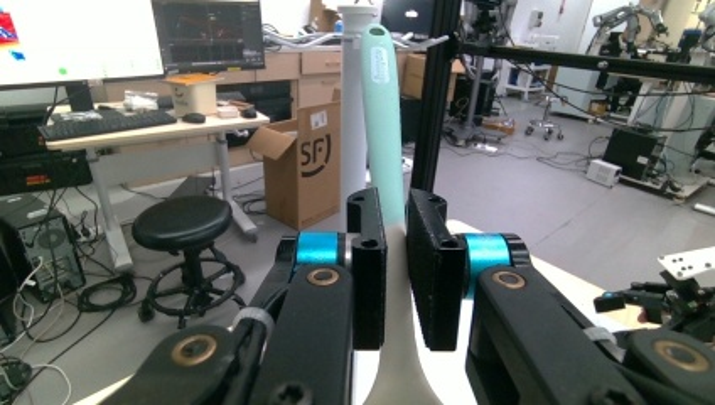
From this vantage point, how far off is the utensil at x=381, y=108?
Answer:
Approx. 11.7 centimetres.
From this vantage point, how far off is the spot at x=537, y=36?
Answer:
Approx. 477.0 centimetres.
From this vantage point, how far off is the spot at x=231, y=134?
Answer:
Approx. 273.8 centimetres.
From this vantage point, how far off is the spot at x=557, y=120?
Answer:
Approx. 500.6 centimetres.
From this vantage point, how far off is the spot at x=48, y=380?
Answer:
Approx. 115.0 centimetres.
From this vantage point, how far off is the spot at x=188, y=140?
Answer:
Approx. 194.3 centimetres.
